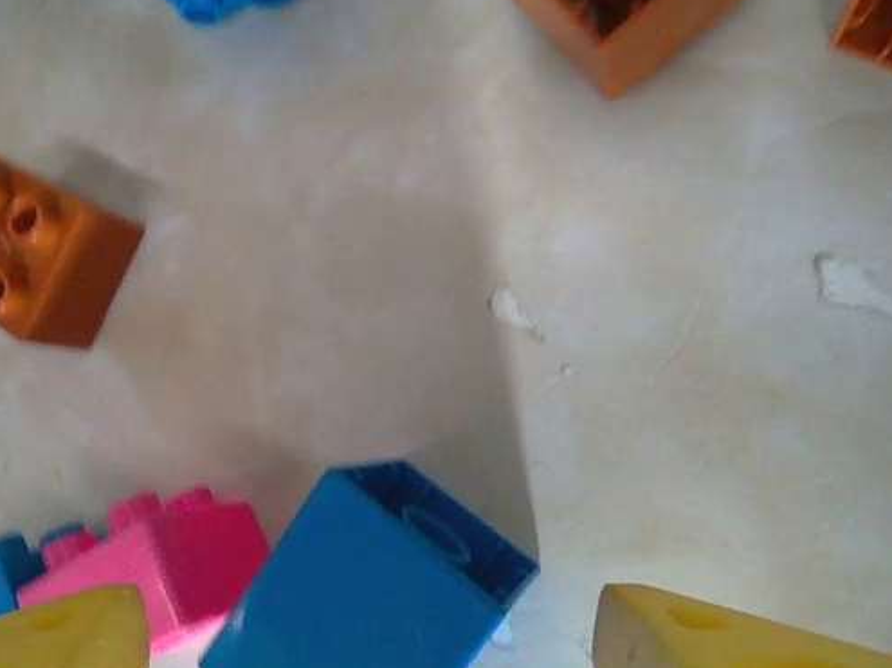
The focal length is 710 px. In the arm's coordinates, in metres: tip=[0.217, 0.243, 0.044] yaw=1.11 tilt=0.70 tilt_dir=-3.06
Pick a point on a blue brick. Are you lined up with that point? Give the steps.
Blue brick: pixel (390, 584)
Going straight down, the gripper lands at: (382, 615)
Offset right in the image ≈ 0.001 m
Offset up in the image ≈ 0.004 m
Image right, in the arm's axes = (cos(yaw), sin(yaw)) = (cos(1.11), sin(1.11)) = (0.445, 0.896)
Image up, in the arm's axes = (-sin(yaw), cos(yaw)) = (-0.896, 0.445)
Move = offset right × image right + offset up × image up = 0.001 × (0.445, 0.896) + 0.004 × (-0.896, 0.445) = (-0.003, 0.003) m
Target = tip + move = (0.217, 0.243) + (-0.003, 0.003) = (0.214, 0.246) m
Length of the move = √((-0.003)² + 0.003²) = 0.004 m
Lined up (within 0.02 m)? 0.004 < 0.02, so yes
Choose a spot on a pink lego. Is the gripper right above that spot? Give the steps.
Pink lego: pixel (193, 551)
Going straight down, the gripper lands at: (382, 615)
Offset right in the image ≈ -0.038 m
Offset up in the image ≈ 0.005 m
Image right, in the arm's axes = (cos(yaw), sin(yaw)) = (cos(1.11), sin(1.11)) = (0.445, 0.896)
Image up, in the arm's axes = (-sin(yaw), cos(yaw)) = (-0.896, 0.445)
Move = offset right × image right + offset up × image up = -0.038 × (0.445, 0.896) + 0.005 × (-0.896, 0.445) = (-0.021, -0.032) m
Target = tip + move = (0.217, 0.243) + (-0.021, -0.032) = (0.196, 0.211) m
Length of the move = √((-0.021)² + (-0.032)²) = 0.038 m
Lined up (within 0.02 m)? 0.038 ≥ 0.02, so no
